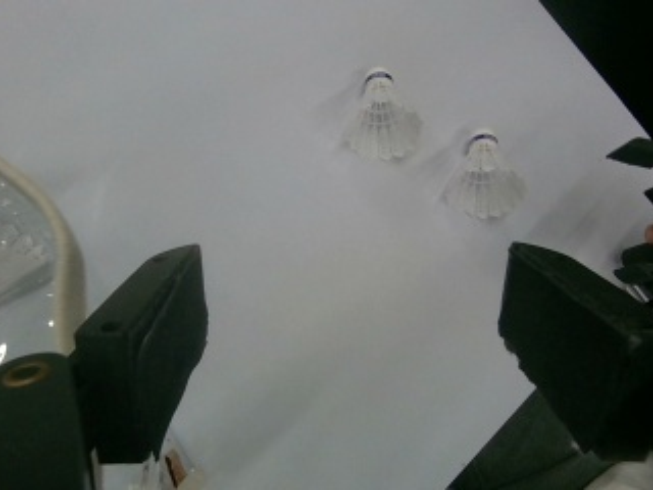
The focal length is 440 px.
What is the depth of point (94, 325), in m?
0.070
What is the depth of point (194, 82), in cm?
35.6
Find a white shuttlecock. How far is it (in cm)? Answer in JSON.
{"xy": [386, 125], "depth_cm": 37.8}
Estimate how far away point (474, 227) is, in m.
0.397
